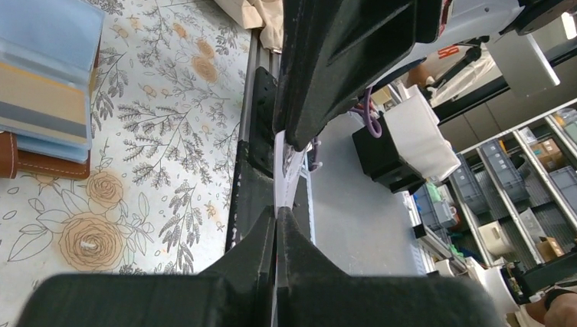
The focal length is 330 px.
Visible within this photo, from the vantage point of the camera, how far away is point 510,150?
12.019ft

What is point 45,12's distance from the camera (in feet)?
0.759

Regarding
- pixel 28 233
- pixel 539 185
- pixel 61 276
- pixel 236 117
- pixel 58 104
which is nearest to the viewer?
pixel 61 276

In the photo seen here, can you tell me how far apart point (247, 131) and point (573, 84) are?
4.426 m

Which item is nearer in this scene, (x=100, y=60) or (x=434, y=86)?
(x=100, y=60)

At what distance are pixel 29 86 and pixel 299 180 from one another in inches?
12.25

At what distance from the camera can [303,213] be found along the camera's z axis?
41.7 cm

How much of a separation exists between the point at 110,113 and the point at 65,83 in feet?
0.130

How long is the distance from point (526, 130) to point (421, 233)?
12.079 feet

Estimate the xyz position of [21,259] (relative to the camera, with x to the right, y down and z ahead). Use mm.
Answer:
(-149, 54, 178)

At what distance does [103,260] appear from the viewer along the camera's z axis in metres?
0.210

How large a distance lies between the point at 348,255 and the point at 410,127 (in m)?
0.298

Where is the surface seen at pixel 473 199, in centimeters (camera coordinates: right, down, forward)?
(208.0, 41.1, 372.3)

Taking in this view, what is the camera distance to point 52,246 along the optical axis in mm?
192

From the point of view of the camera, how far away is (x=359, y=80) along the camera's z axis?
0.147 meters

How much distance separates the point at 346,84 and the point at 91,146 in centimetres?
18.1

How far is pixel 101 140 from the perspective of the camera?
0.822 ft

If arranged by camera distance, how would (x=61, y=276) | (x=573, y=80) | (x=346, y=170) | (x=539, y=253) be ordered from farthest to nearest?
1. (x=573, y=80)
2. (x=539, y=253)
3. (x=346, y=170)
4. (x=61, y=276)

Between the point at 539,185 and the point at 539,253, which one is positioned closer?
the point at 539,253

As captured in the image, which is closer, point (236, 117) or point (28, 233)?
point (28, 233)

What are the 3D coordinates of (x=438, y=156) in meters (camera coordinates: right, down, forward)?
(0.290, -0.014, 0.640)

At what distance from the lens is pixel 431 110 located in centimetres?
66.0

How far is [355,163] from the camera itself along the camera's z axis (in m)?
0.662
